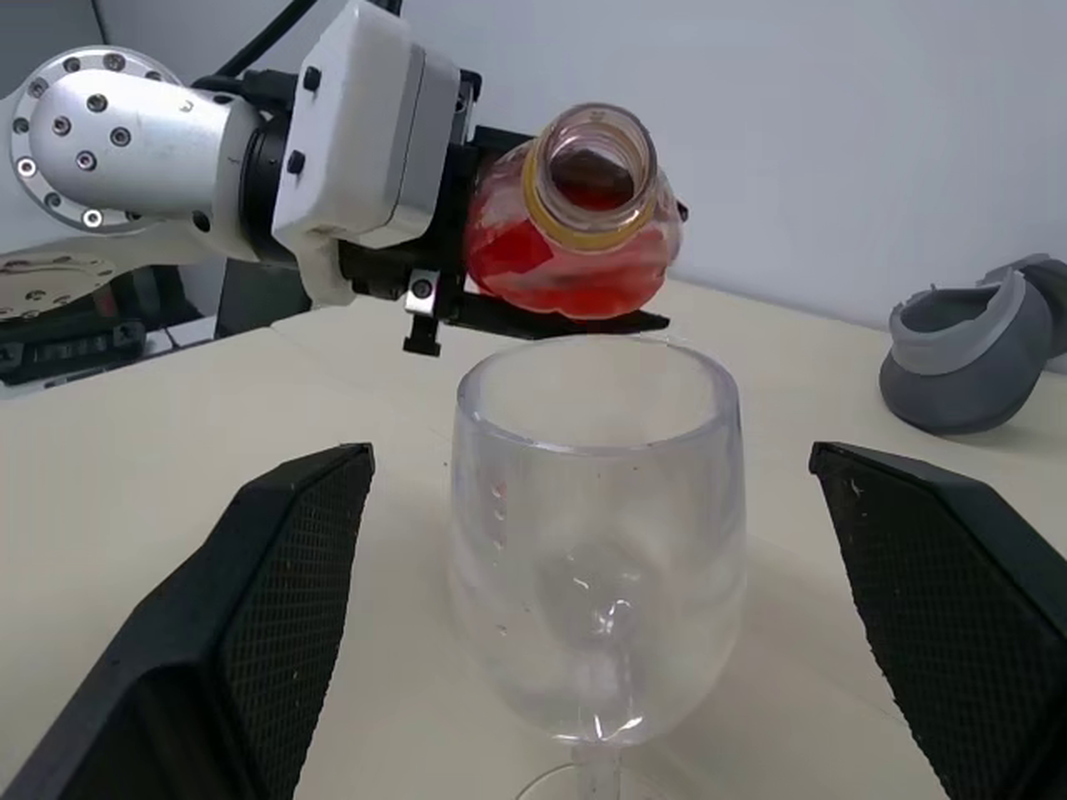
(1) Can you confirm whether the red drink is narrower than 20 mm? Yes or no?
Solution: No.
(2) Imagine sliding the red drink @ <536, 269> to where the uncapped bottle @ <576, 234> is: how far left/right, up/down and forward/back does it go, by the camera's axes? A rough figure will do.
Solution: Right 9 mm, up 6 mm, back 13 mm.
